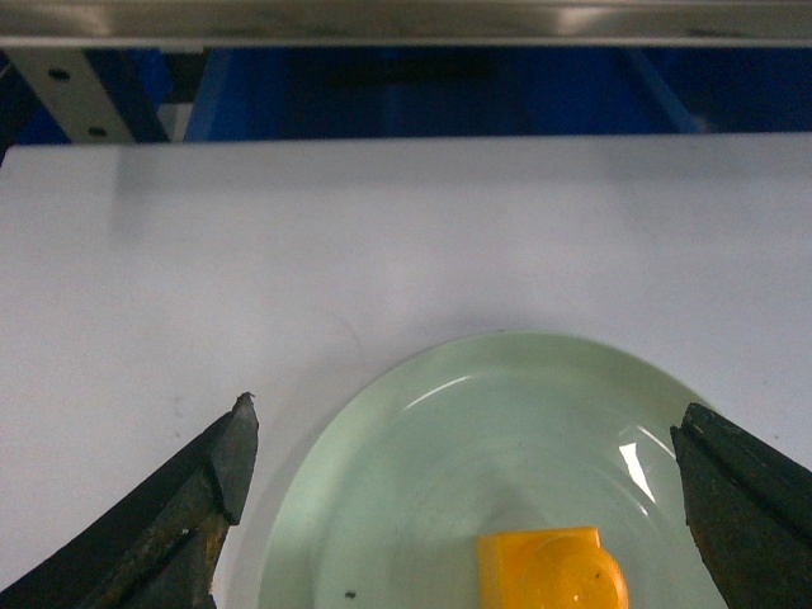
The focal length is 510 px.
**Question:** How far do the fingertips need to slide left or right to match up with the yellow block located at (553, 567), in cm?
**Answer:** Right: 2.4 cm.

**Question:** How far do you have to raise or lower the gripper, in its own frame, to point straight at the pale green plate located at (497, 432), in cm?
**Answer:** Down: 6.4 cm.

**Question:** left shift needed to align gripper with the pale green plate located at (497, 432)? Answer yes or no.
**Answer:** No.

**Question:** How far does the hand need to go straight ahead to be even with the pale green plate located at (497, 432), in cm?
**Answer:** 6.8 cm.

